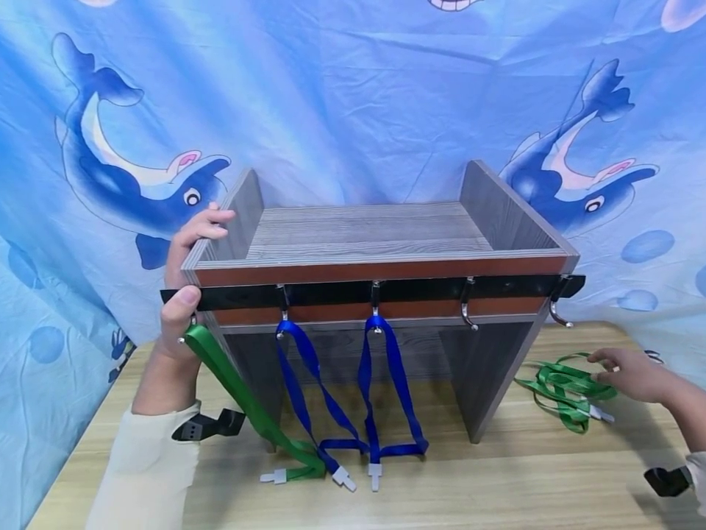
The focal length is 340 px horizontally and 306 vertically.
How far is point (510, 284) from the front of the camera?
11.74 inches

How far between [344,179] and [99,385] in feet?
1.888

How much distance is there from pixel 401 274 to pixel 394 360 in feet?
0.338

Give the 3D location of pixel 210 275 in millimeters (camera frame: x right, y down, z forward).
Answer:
(-115, 9, 274)

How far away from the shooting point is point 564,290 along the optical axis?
297 millimetres

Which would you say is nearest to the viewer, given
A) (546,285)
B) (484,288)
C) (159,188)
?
(484,288)

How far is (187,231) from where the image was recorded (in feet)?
0.986

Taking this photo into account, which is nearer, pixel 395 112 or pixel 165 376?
pixel 165 376

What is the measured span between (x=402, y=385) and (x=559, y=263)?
0.196 meters

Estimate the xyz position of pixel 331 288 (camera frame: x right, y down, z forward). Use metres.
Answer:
(-0.019, 0.023, 0.298)

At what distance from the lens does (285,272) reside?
27.8cm

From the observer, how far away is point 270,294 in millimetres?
298

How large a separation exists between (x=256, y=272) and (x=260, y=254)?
14.7 centimetres

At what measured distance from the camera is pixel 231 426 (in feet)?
1.204

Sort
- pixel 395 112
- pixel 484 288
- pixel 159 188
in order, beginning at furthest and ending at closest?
1. pixel 159 188
2. pixel 395 112
3. pixel 484 288

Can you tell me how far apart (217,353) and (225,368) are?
0.023m

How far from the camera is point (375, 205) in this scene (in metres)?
0.530

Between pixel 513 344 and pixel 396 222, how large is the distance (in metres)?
0.223

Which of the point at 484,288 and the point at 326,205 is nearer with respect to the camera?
the point at 484,288

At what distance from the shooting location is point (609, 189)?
516 mm

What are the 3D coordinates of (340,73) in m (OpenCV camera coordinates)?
(-0.015, -0.245, 0.394)

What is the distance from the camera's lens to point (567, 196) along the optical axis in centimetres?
52.1

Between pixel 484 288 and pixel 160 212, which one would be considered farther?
pixel 160 212
